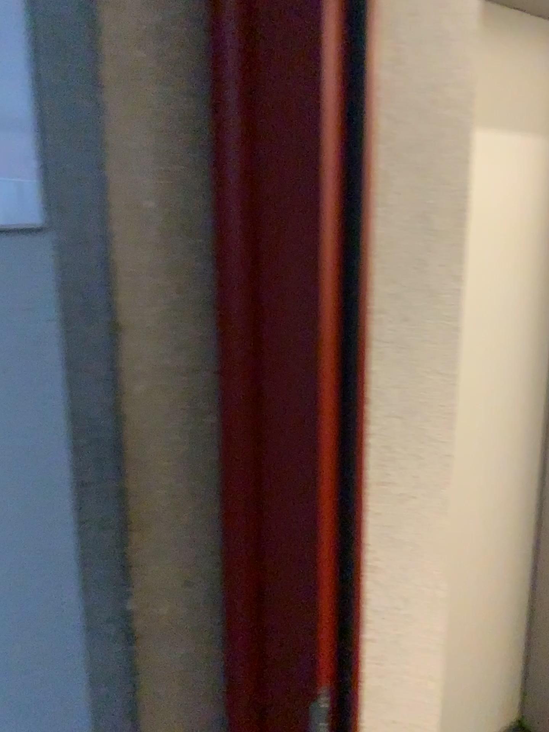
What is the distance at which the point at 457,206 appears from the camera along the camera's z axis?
722mm

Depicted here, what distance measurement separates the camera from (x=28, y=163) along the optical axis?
20.1 inches

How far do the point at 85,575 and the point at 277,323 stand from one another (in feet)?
0.87

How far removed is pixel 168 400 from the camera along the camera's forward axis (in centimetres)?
47

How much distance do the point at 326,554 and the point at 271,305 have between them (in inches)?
9.0

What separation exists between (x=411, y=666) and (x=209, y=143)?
0.68m

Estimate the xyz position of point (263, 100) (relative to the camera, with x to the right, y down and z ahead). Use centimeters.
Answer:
(-1, -20, 47)

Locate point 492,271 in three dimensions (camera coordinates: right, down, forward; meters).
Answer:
(0.55, -0.22, 1.53)

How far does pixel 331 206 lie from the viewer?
48 cm

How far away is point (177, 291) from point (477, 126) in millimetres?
1166

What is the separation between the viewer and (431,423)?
0.74 metres

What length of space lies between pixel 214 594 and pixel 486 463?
1.26 m

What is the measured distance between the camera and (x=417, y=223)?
0.67 metres

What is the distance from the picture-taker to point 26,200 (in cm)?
52

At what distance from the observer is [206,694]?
528 mm

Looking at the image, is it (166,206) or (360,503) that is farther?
(360,503)

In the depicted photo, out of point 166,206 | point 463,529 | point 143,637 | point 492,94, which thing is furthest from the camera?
point 463,529

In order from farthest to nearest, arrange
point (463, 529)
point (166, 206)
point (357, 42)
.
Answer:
point (463, 529) → point (357, 42) → point (166, 206)

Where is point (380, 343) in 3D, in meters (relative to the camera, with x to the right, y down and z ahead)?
(0.11, -0.01, 0.61)

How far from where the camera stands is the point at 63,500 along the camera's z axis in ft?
1.91

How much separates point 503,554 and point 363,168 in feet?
5.15

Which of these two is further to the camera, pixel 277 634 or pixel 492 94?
pixel 492 94

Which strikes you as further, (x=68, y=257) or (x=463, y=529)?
(x=463, y=529)
